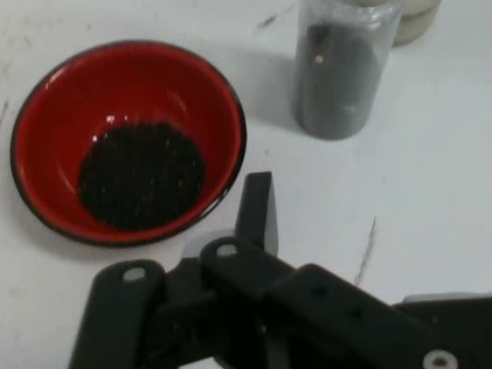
1. Width across the bowl, please.
152 millimetres.
2. Could you estimate how far the bowl is from the camera?
534 millimetres.
3. Measure the jar at (346, 34) to the bowl at (129, 140), straight line.
206 millimetres.
4. Could you estimate how far the jar is from the camera?
423 millimetres.
